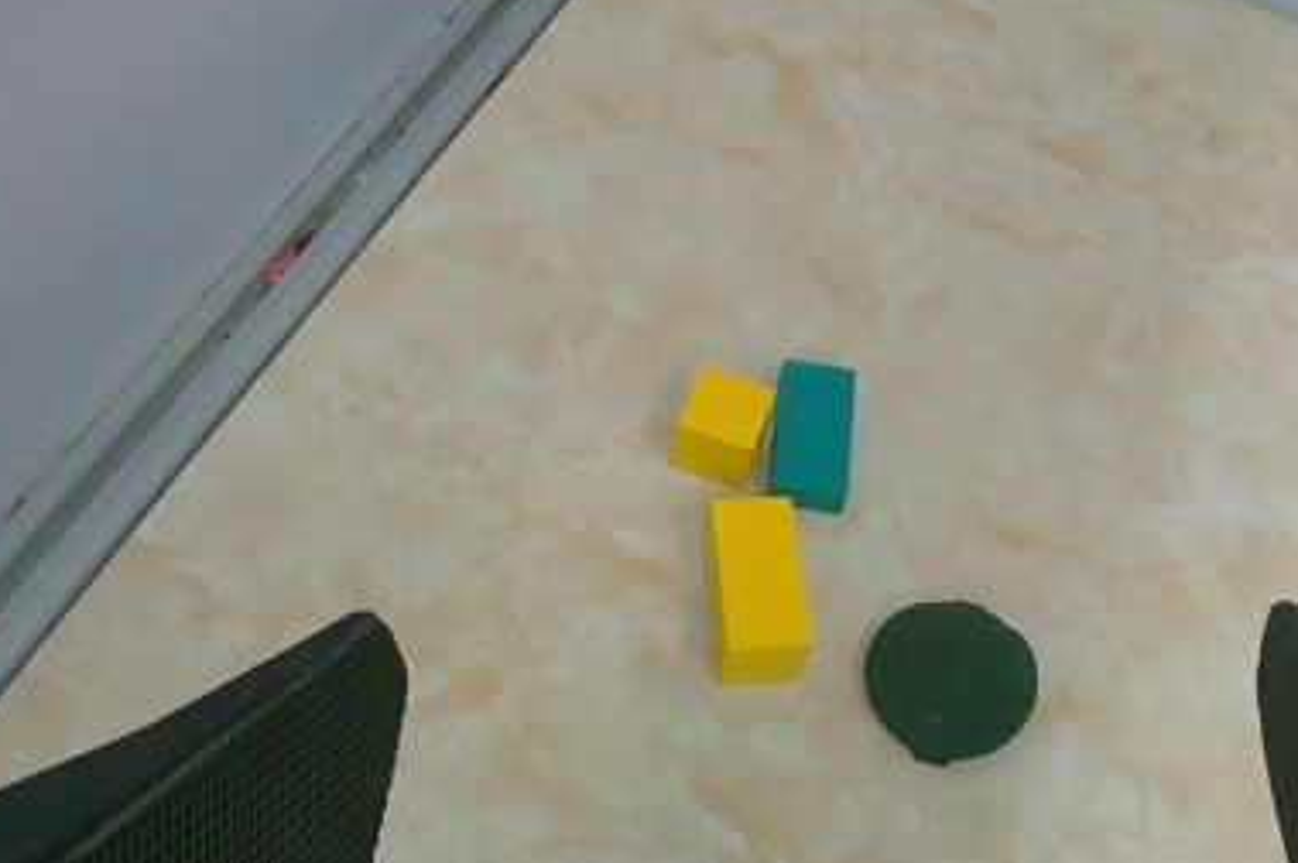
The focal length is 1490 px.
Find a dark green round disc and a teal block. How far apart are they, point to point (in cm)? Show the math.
Dark green round disc: at (950, 662), depth ≈ 45.1 cm
Teal block: at (809, 467), depth ≈ 47.4 cm
Difference across the image ≈ 7.3 cm
Depth difference = 47.4 − 45.1 = 2.3 cm
Total distance = √(difference across the image² + depth difference²) = √(7.3² + 2.3²) = 7.7 cm
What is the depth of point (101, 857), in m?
0.09
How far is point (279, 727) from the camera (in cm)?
11.5
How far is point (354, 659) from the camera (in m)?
0.13
